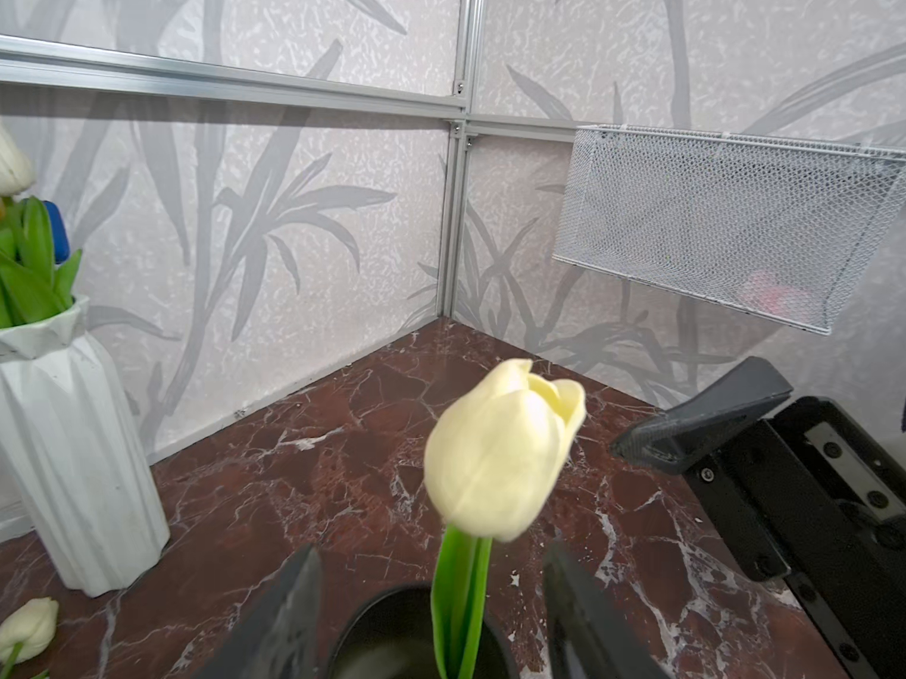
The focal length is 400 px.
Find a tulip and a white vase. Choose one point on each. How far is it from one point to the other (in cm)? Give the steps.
Tulip: at (498, 446), depth: about 9.2 cm
White vase: at (53, 401), depth: about 27.4 cm
Offset in the image plane: about 27.5 cm
Depth offset = 27.4 - 9.2 = 18.2 cm
Straight-line distance = sqrt(offset in the image plane^2 + depth offset^2) = sqrt(27.5^2 + 18.2^2) = 33.0 cm
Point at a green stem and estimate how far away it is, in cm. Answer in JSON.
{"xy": [18, 646], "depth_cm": 29.8}
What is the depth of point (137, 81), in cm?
36.2
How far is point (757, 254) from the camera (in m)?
0.54
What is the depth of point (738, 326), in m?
0.60
